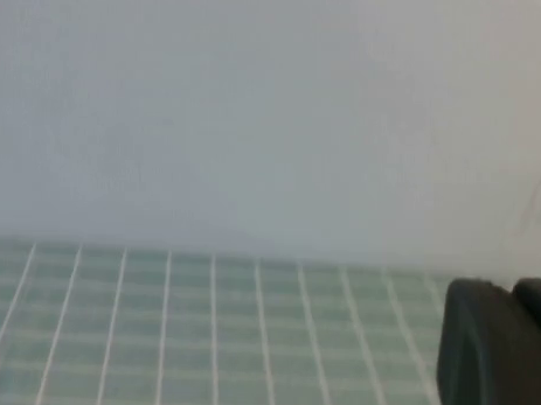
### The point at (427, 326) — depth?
Looks like 75.4 cm.

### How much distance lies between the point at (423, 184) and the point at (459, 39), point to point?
Estimated: 15.3 cm.

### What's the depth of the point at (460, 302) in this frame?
I'd estimate 10.4 cm.

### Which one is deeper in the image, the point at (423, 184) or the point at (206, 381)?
the point at (423, 184)

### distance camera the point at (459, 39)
Roughly 65.5 cm from the viewpoint.

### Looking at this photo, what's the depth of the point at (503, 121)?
70.3 cm or so.

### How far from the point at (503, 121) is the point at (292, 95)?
I get 20.8 cm.

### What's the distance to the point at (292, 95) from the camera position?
Close to 66.8 cm.

